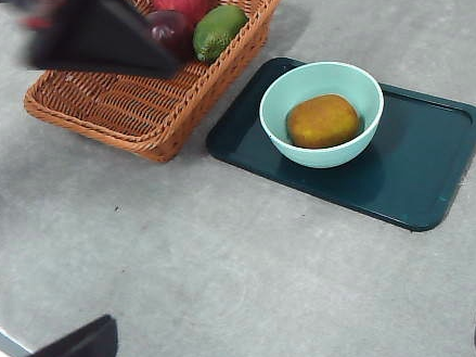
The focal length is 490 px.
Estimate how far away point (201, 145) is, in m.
0.543
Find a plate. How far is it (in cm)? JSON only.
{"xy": [428, 161], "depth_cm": 48.9}
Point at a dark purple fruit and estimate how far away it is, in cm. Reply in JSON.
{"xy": [170, 27], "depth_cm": 56.0}
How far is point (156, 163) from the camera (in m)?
0.536
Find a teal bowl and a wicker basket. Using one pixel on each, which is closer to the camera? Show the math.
Teal bowl: pixel (327, 77), depth ≈ 50.8 cm
Wicker basket: pixel (126, 105), depth ≈ 58.0 cm
Comparison: 50.8 < 58.0
Closer to the camera: teal bowl
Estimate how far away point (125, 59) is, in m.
0.294
